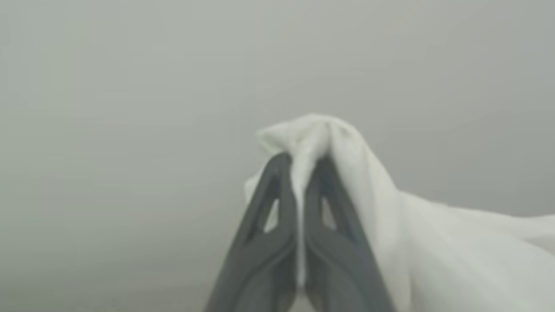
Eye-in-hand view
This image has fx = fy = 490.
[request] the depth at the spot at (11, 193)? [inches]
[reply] 22.6 in
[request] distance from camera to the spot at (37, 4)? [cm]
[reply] 48.0 cm
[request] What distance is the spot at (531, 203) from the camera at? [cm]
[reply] 63.3 cm
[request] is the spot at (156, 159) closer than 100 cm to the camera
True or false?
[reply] true
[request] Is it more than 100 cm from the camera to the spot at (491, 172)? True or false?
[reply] false
